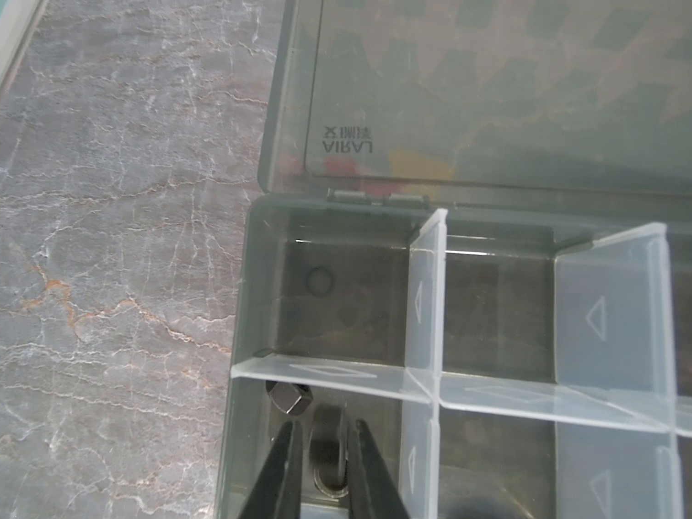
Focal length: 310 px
The fingertips would draw level with the silver nut at (290, 395) after a forward move of 0.039 meters.
In the left-right direction, the silver nut at (290, 395) is displaced from the claw by 0.013 meters to the left.
